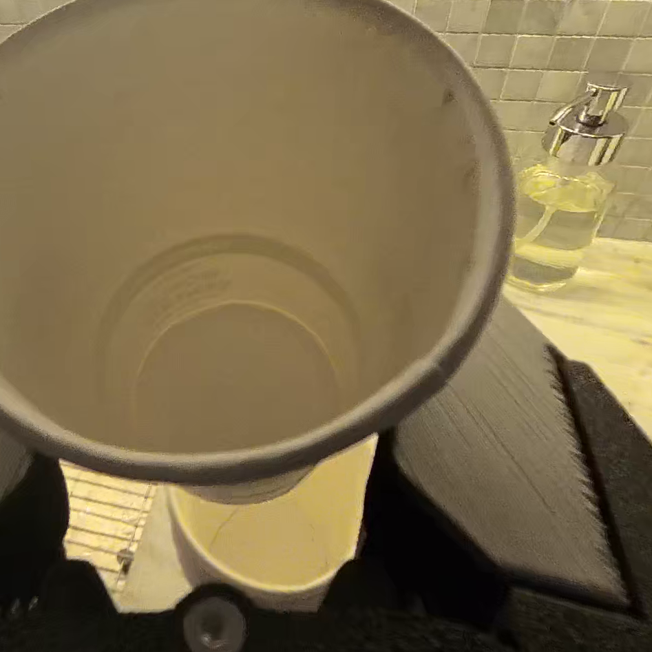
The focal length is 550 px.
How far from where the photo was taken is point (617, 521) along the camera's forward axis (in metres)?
0.076

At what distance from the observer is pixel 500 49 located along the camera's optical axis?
47.1 cm

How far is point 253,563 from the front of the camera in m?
0.208

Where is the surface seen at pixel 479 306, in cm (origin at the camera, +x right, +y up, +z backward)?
(1.7, 0.3, -7.0)

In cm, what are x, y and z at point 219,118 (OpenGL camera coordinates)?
(-2.4, 4.5, -11.3)

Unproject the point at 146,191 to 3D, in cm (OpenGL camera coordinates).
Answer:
(-4.2, 3.1, -11.9)

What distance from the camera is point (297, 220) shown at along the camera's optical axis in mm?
129

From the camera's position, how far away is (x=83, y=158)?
10.3 cm

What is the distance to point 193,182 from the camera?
0.123 metres

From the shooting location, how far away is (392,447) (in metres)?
0.079

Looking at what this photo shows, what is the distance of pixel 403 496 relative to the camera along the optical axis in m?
0.075

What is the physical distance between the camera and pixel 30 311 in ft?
0.298
